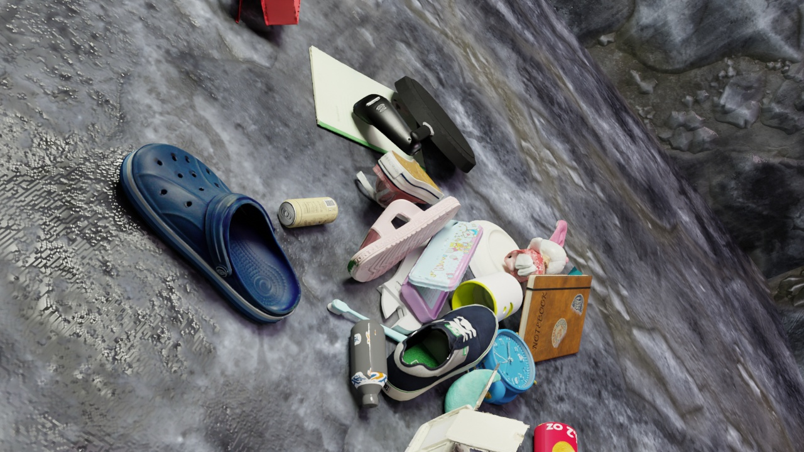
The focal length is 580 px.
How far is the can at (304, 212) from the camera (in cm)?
79.7
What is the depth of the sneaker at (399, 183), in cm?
94.5
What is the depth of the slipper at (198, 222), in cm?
65.7
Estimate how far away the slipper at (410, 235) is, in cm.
86.6
